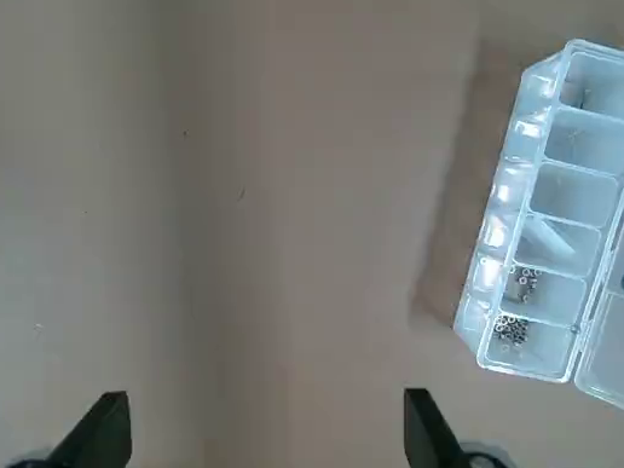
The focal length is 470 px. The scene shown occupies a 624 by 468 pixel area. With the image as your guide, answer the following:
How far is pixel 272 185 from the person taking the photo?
0.57m

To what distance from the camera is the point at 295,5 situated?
54.7cm

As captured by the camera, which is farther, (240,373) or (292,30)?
(240,373)

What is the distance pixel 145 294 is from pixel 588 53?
1.840 ft

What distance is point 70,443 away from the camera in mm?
108

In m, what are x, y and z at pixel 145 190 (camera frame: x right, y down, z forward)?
(-0.204, -0.053, 0.565)

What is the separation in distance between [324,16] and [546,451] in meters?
0.64

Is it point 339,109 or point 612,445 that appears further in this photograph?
point 612,445

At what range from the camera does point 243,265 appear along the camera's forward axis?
58.7cm

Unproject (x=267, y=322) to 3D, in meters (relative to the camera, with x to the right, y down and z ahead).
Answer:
(-0.057, 0.113, 0.599)

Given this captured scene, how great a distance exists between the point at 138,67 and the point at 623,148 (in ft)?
1.80

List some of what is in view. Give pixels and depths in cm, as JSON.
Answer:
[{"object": "box", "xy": [572, 269], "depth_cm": 52.4}]

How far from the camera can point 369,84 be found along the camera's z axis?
565 millimetres

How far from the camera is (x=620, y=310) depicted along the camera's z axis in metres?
0.51

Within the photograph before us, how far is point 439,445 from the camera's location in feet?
0.35

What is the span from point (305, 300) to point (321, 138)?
204 millimetres

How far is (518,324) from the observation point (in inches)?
23.27

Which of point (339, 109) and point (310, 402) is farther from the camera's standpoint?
point (310, 402)
